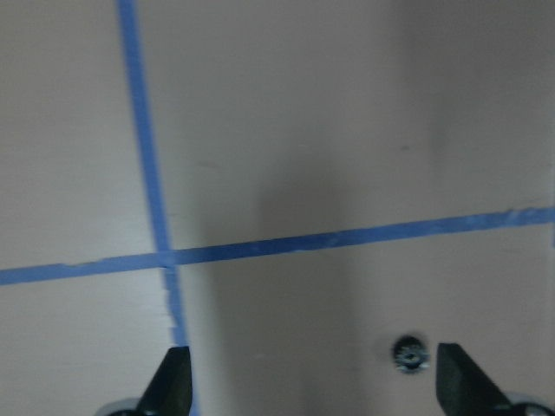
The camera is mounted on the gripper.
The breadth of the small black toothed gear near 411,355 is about 2 centimeters.
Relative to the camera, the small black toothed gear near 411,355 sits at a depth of 26 centimeters.
